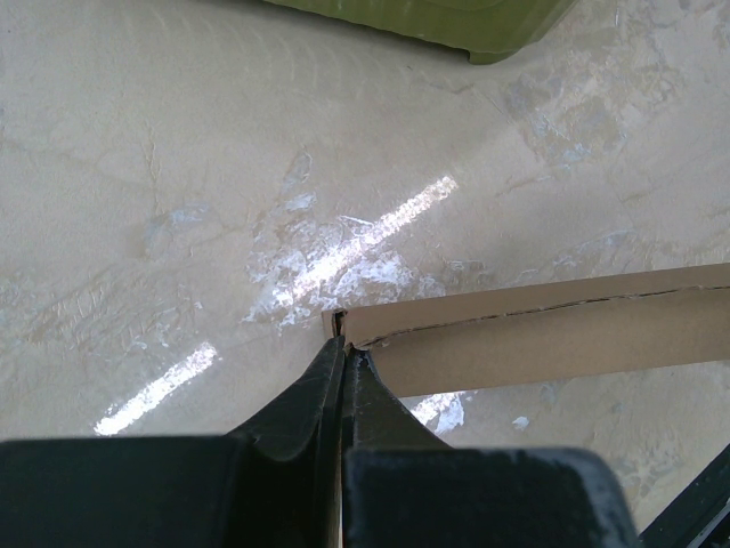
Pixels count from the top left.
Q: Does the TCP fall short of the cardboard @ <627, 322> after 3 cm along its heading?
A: No.
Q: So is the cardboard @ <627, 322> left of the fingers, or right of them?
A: right
